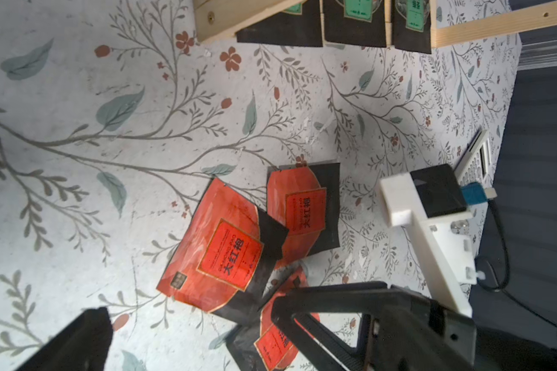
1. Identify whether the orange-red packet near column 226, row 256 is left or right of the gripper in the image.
Left.
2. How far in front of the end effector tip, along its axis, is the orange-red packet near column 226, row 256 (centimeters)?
9.7 cm.
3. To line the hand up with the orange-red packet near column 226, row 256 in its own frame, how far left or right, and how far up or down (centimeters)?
Left by 1.1 cm, then down by 6.8 cm.
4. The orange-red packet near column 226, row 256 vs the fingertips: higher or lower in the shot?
Higher.
